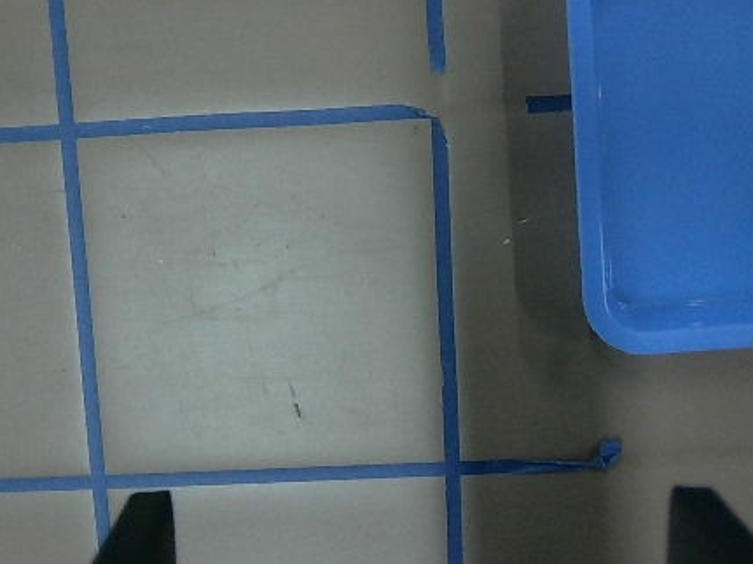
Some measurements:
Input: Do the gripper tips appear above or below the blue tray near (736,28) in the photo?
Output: below
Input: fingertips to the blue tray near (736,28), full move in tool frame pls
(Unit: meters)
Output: 0.218 to the right, 0.129 up, 0.365 forward
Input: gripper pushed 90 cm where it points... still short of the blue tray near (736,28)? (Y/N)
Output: N
